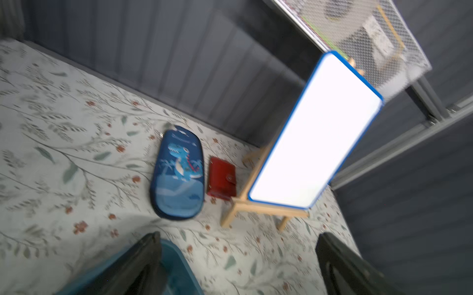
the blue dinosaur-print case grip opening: 0.104 m
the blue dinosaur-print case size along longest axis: 0.213 m
